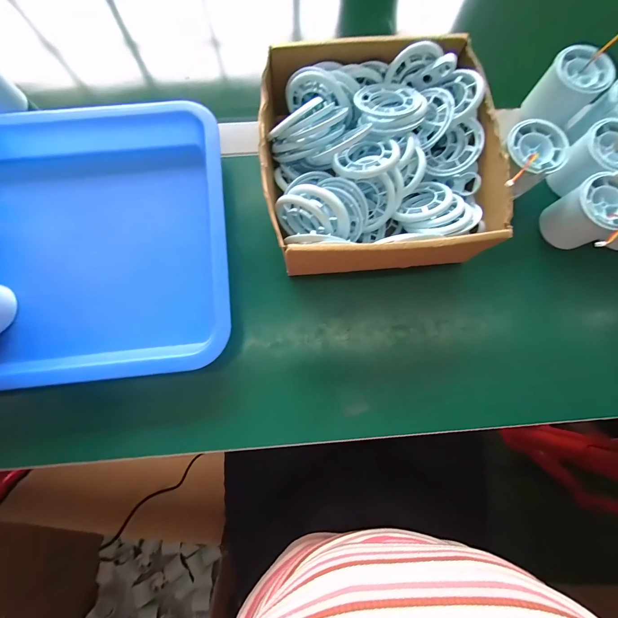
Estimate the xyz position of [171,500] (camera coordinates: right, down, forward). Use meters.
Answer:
(-0.384, 0.535, 0.828)

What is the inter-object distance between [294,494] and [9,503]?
55.0cm

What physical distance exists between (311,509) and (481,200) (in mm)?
411

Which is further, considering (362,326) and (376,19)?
(376,19)

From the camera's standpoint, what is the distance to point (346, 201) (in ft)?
0.825

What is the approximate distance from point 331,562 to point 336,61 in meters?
0.428

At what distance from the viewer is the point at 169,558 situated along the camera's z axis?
0.845 meters

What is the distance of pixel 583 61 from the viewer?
293 millimetres

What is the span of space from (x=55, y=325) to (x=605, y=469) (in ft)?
3.593

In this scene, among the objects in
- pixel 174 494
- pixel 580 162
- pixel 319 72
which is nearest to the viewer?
pixel 319 72

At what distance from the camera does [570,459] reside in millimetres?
770

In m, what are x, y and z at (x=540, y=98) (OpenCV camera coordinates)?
(0.253, -0.230, 0.323)

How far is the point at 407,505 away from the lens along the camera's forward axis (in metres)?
0.429

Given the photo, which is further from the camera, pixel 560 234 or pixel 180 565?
pixel 180 565

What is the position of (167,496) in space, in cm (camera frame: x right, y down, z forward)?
(-39.3, 52.0, 82.0)

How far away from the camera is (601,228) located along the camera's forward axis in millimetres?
257

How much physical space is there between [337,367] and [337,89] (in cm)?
25.3

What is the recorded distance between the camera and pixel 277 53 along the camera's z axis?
0.261 metres

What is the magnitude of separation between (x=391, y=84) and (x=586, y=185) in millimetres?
198

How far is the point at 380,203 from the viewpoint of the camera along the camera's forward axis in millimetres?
266

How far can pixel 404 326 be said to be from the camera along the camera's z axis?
29.0 cm

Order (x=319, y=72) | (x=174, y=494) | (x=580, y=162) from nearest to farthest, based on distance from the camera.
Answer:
1. (x=319, y=72)
2. (x=580, y=162)
3. (x=174, y=494)
